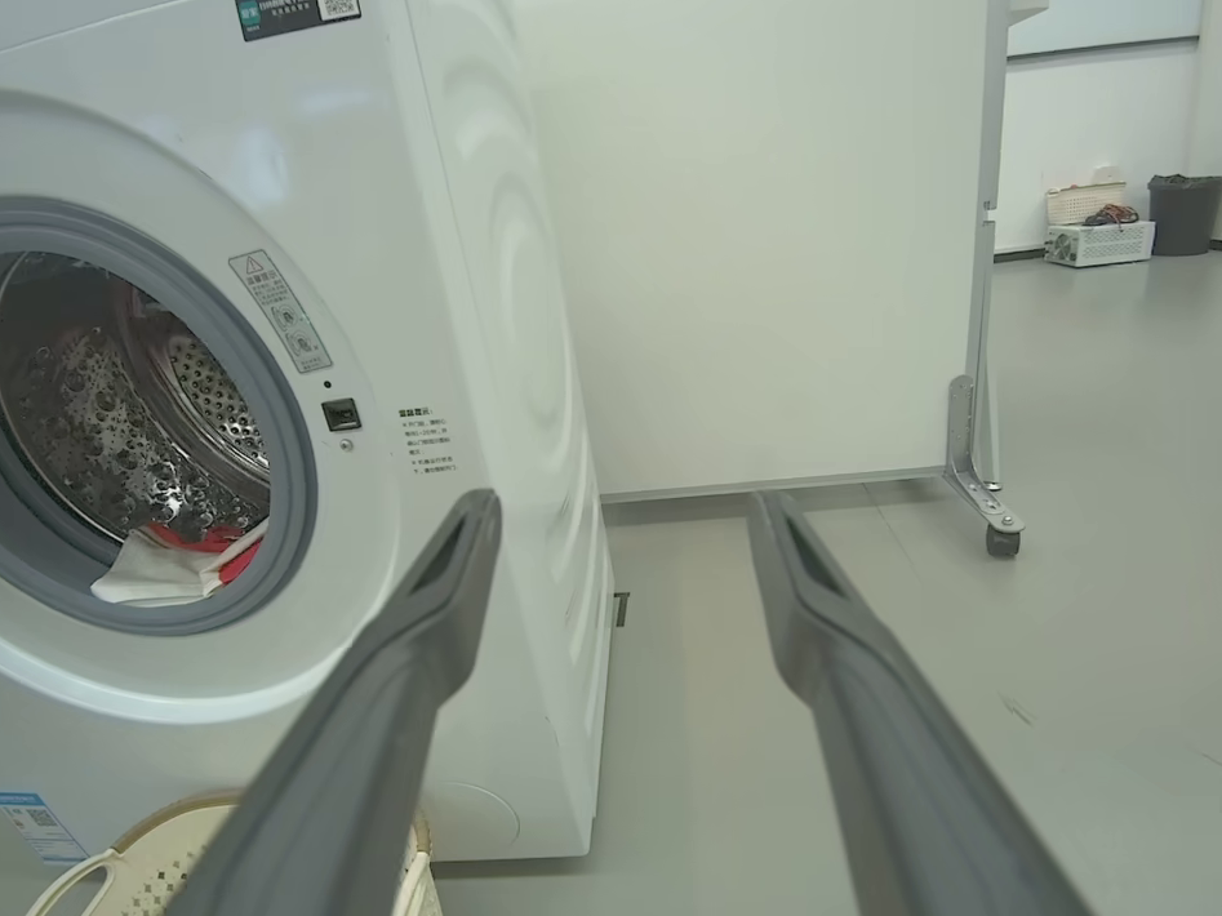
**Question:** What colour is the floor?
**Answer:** The floor is grey.

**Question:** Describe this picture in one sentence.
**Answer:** Two grey gripper fingers reach into a room with an open white front-loading washing machine holding some red and white fabric, a basket below it, and a white board on wheels beside it.

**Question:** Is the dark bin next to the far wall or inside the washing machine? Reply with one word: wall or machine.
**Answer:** Wall

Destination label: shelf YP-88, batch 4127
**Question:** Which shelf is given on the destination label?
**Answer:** The label gives shelf YP-88.

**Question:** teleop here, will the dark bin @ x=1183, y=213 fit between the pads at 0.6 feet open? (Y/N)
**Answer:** N

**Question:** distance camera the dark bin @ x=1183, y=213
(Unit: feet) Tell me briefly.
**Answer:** The distance from the camera to the dark bin @ x=1183, y=213 is 7.4 feet.

